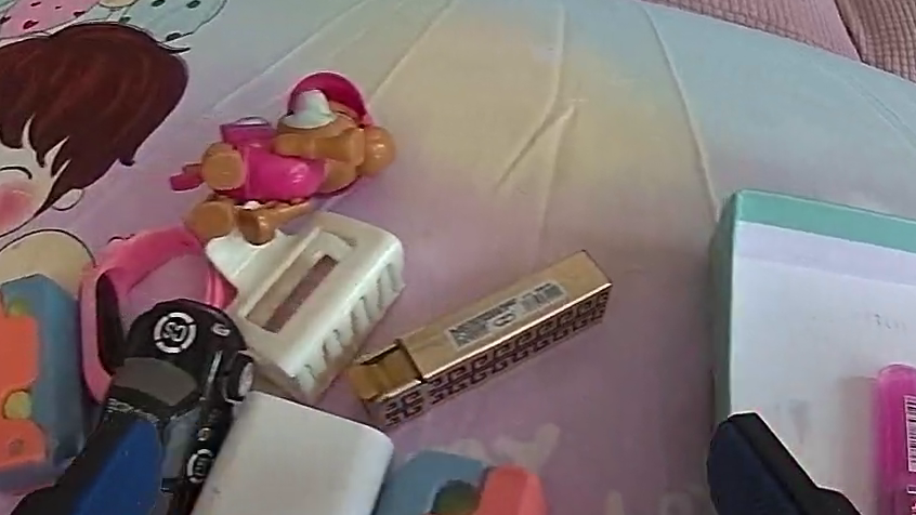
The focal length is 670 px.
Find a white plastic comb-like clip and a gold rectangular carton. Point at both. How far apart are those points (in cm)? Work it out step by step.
White plastic comb-like clip: at (326, 300), depth ≈ 18.0 cm
Gold rectangular carton: at (488, 338), depth ≈ 18.5 cm
Gap across the image ≈ 4.6 cm
Depth gap = 18.5 - 18.0 = 0.5 cm
Straight-line distance = sqrt(gap across the image^2 + depth gap^2) = sqrt(4.6^2 + 0.5^2) = 4.6 cm
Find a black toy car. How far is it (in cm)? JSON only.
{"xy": [185, 386], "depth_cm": 15.8}
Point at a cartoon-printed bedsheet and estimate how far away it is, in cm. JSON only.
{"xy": [542, 94], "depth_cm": 27.4}
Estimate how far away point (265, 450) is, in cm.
15.7
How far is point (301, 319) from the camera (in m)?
0.178
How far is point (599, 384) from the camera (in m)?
0.195
